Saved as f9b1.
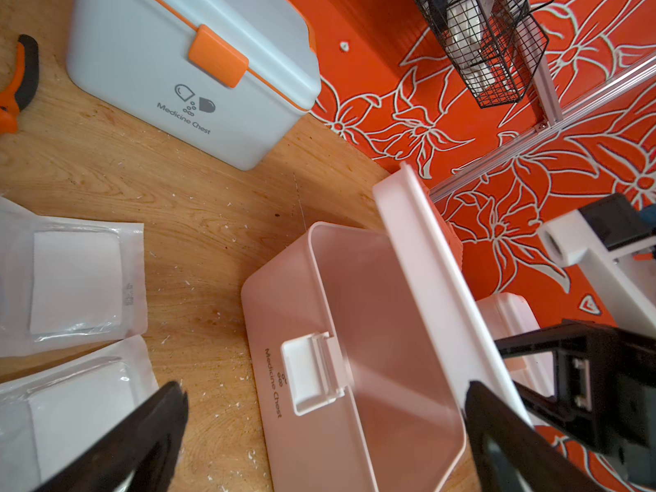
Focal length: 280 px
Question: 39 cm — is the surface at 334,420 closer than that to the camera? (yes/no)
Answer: Yes

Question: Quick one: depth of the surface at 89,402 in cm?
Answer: 18.9

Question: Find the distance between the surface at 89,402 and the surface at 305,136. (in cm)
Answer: 47.7

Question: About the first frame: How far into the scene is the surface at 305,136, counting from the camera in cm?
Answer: 53.9

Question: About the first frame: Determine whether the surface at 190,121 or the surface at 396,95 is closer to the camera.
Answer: surface at 190,121

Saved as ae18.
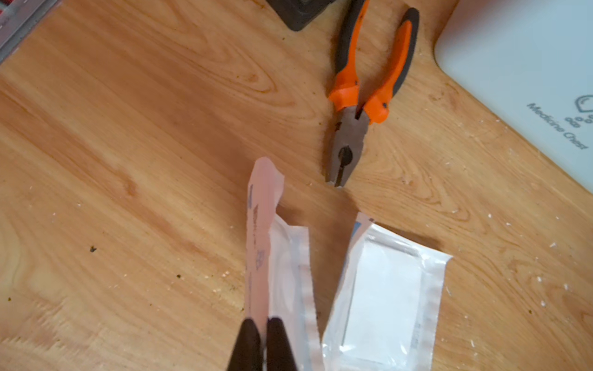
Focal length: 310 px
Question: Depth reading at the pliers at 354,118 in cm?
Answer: 23.4

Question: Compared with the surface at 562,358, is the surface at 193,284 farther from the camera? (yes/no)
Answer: No

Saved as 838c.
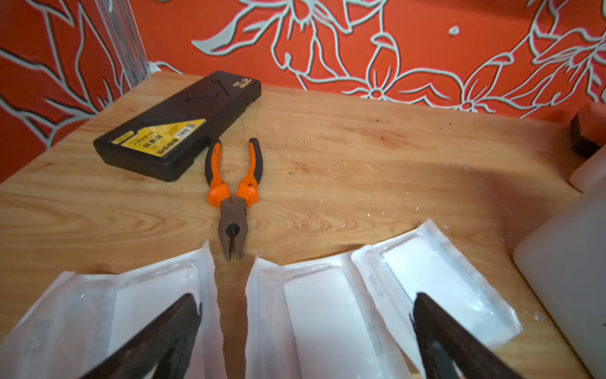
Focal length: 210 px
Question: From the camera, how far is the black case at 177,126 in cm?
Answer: 25.7

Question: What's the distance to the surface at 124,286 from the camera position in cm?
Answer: 15.1

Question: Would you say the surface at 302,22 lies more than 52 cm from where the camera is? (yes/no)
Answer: No

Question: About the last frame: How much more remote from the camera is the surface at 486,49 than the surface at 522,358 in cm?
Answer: 28.5

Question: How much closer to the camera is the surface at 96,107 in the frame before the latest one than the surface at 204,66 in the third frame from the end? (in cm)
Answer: 5.3

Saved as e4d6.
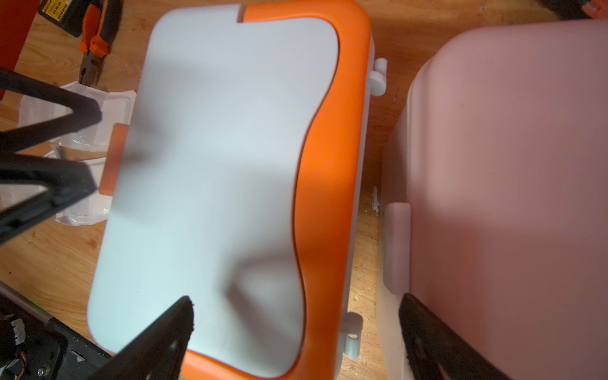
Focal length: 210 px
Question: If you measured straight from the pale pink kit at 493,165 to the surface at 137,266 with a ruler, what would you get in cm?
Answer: 18.6

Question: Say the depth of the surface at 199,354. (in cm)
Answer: 10.5

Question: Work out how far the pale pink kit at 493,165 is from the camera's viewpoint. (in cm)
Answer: 9.4

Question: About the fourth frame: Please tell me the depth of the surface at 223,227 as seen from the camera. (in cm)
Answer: 11.0

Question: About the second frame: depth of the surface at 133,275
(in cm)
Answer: 19.8

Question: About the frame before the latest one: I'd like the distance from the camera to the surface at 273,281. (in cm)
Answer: 15.8

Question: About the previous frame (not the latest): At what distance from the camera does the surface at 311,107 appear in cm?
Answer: 39.4

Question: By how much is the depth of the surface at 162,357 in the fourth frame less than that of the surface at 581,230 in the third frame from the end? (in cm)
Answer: 23.0

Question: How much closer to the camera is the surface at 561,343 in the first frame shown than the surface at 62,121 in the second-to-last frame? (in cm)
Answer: 12.2

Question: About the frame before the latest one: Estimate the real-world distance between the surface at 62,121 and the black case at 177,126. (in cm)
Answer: 21.0

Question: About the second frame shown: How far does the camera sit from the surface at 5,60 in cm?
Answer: 18.7

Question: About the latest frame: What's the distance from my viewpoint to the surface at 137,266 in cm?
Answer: 11.9

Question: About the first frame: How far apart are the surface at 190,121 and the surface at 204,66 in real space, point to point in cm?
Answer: 7.1

